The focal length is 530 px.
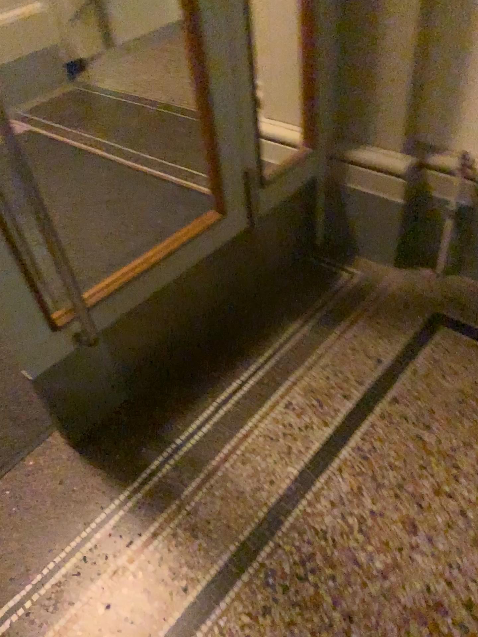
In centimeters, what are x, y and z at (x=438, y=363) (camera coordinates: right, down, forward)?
(63, 16, 166)

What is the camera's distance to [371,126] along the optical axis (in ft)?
5.83

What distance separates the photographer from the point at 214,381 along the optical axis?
5.61 feet

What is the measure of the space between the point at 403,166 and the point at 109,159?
173cm

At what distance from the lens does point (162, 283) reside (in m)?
1.61

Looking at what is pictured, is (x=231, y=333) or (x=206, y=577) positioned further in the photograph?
(x=231, y=333)

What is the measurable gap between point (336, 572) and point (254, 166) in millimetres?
1207

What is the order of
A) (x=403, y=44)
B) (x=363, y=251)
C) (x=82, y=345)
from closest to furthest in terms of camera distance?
(x=82, y=345)
(x=403, y=44)
(x=363, y=251)

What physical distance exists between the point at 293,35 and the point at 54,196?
4.83 ft

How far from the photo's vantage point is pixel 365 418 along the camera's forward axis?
155cm

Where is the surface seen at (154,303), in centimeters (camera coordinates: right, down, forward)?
(-26, -3, 162)

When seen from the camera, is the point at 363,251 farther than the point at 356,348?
Yes

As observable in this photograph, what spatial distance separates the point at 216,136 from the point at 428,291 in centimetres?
93

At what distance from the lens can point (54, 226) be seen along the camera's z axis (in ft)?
8.12

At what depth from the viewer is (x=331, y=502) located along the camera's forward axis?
4.51ft

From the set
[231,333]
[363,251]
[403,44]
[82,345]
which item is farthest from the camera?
[363,251]

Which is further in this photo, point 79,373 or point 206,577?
point 79,373

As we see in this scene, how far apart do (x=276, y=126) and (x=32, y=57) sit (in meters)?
2.44

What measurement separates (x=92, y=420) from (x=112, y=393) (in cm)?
10

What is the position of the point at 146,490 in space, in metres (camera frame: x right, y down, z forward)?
(-0.25, 0.49, 1.45)

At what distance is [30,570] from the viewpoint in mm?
1332

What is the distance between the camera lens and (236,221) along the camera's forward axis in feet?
5.81

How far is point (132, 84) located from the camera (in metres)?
2.53
